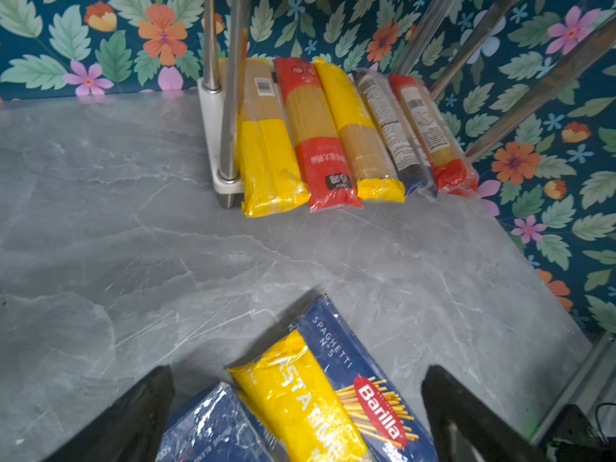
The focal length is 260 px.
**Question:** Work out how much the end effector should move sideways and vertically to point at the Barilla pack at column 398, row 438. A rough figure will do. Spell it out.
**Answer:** Right: one hundred ten millimetres and down: two hundred forty-three millimetres.

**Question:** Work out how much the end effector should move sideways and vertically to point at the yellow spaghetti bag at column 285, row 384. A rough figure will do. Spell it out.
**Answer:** Left: nineteen millimetres and down: one hundred eighty-two millimetres.

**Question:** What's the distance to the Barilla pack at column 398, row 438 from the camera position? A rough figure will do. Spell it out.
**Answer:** Two hundred ninety-six millimetres.

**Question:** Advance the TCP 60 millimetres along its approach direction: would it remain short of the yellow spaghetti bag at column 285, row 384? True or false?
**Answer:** True.

